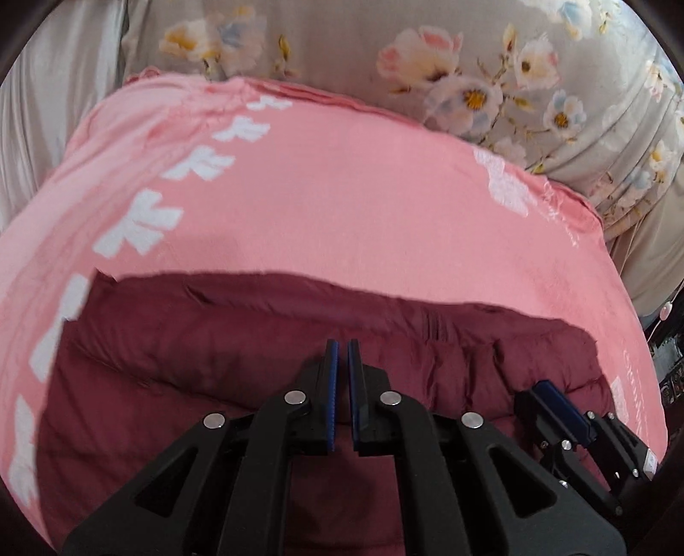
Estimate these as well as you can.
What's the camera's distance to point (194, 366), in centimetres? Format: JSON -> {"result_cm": 11.5}
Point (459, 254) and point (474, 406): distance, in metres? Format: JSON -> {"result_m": 0.219}
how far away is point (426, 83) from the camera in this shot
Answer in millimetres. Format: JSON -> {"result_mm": 462}
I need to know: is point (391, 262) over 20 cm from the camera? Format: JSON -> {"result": true}
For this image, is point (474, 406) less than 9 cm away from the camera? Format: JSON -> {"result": false}
